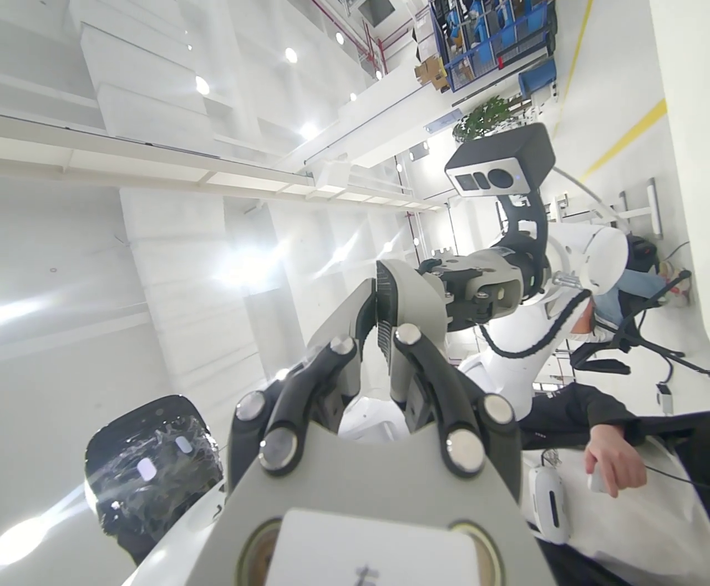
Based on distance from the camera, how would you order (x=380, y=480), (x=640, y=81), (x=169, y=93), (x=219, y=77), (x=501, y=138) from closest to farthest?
(x=380, y=480) < (x=501, y=138) < (x=640, y=81) < (x=169, y=93) < (x=219, y=77)

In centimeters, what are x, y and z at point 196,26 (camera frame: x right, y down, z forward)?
(-283.8, -389.9, 389.2)

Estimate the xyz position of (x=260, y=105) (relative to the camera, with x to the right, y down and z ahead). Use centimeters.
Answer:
(-222.5, -324.2, 475.8)

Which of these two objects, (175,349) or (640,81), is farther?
(175,349)

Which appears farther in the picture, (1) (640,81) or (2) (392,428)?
(1) (640,81)

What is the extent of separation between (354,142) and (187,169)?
3.338 meters

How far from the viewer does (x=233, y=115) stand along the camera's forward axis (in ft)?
14.115

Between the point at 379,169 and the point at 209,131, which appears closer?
the point at 209,131

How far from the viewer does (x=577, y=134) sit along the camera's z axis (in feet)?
11.157

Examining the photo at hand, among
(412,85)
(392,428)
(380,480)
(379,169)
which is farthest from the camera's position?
(379,169)

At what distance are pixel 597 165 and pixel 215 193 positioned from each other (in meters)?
5.600

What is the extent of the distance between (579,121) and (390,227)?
4.939 meters

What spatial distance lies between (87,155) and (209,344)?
118.48 inches

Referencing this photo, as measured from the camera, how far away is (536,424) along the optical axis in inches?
30.67

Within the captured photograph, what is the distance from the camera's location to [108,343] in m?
3.621

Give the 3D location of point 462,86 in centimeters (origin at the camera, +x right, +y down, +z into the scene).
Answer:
(149.0, -324.7, 428.6)

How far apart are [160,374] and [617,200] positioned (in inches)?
260.07

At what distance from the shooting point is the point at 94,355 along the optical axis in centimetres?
350.6

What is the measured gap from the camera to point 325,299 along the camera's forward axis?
5.795 m

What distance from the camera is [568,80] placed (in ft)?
11.031

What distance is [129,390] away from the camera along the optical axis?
372.6 centimetres

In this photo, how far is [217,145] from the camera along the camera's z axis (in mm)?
4125

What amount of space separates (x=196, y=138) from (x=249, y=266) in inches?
89.30
